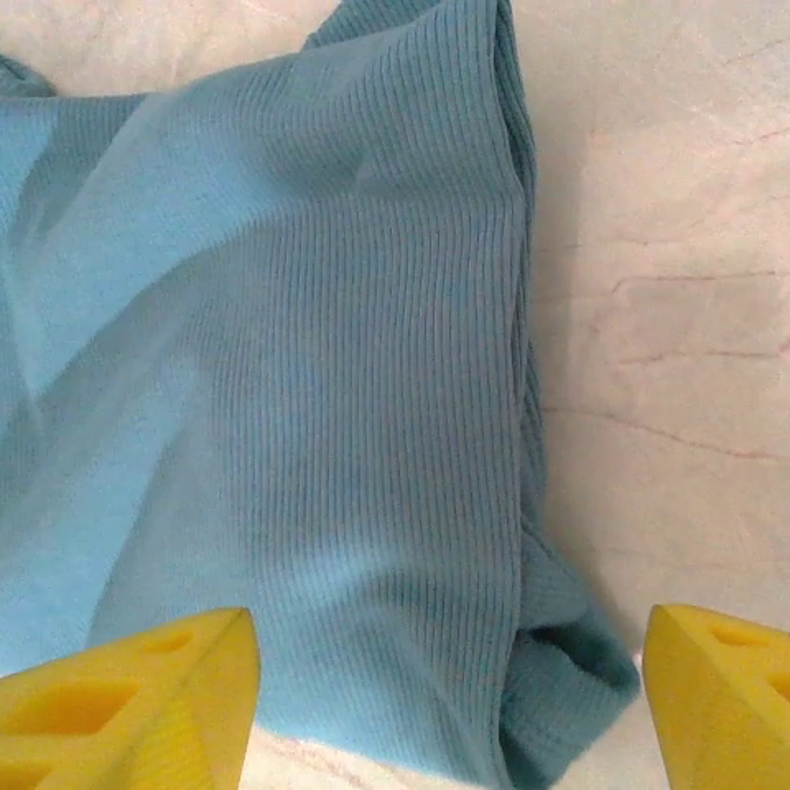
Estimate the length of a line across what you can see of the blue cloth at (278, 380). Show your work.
Actual size ≈ 14.4 cm
Endpoints: (278, 60), (278, 731)
Size in the image = 731 − 60 = 671 px
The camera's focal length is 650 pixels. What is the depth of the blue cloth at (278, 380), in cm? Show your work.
Depth = focal length × actual size / size in the image = 650 × 14.4 / 671 = 13.9 cm
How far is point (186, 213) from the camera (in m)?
0.14
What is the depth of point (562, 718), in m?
0.13
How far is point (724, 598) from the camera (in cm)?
13.8
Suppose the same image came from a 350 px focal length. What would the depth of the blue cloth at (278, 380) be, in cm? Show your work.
Depth = focal length × actual size / size in the image = 350 × 14.4 / 671 = 7.5 cm
